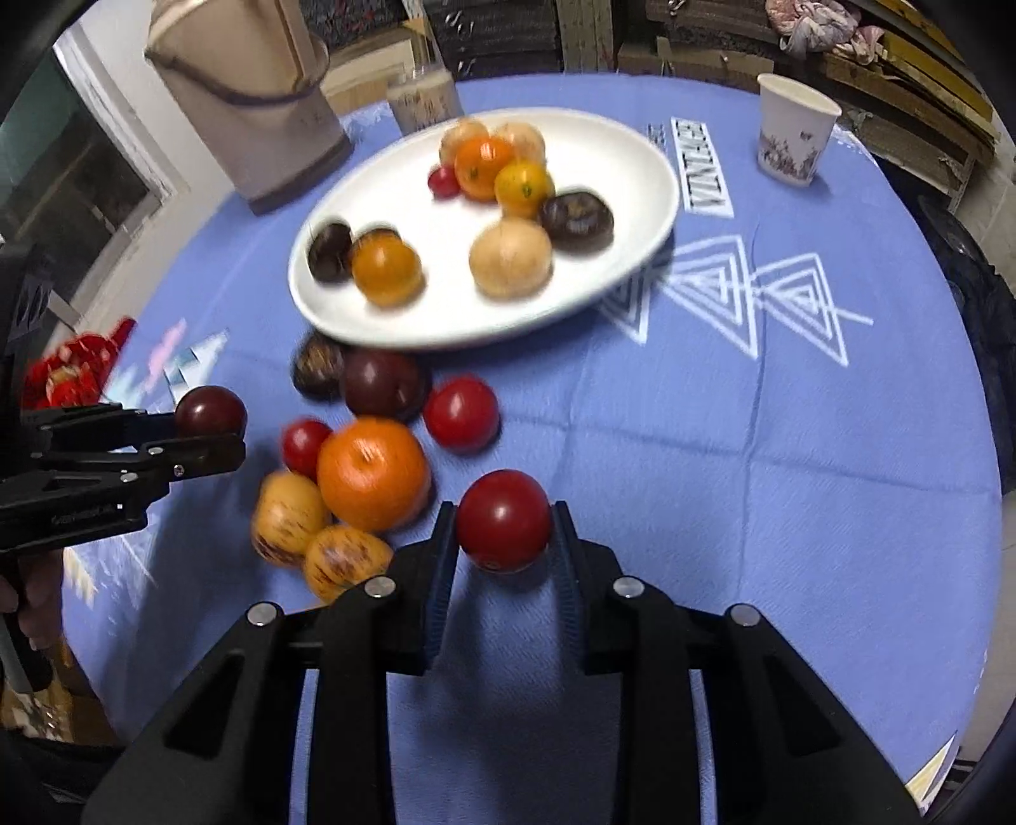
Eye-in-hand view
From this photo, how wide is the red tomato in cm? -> Roughly 2.8 cm.
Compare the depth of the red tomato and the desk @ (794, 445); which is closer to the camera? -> It's the red tomato.
